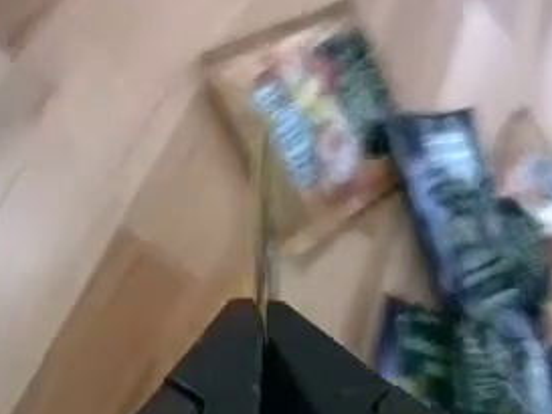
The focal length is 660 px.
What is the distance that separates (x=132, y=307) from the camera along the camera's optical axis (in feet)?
0.529

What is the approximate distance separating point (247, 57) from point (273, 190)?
4.3 centimetres

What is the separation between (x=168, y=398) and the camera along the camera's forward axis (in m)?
0.069

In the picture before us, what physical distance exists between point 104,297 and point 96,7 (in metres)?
0.078

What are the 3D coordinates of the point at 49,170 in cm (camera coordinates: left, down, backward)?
(5.5, -0.9, -15.5)

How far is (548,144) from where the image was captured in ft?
1.024

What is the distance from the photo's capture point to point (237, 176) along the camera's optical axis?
192 mm

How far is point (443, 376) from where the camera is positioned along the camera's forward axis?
0.219 meters

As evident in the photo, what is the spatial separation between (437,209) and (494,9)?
0.123 m

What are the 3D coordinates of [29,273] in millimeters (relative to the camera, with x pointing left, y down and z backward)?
(57, 15, -146)

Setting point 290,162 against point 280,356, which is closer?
point 280,356

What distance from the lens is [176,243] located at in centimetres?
17.4

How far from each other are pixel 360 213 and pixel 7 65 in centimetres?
12.2

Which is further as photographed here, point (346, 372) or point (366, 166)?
point (366, 166)

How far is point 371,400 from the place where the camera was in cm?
7.1

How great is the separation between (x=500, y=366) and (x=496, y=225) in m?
0.054

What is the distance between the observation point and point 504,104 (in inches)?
11.67

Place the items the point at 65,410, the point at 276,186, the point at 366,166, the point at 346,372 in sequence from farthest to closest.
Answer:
the point at 366,166, the point at 276,186, the point at 65,410, the point at 346,372

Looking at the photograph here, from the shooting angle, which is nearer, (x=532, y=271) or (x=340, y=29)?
(x=340, y=29)

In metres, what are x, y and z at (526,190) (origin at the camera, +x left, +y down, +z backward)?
(-0.103, -0.006, -0.284)

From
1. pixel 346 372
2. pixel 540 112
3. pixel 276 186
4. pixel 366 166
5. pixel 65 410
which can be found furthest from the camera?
pixel 540 112

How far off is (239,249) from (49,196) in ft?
0.187

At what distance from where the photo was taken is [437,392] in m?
0.216
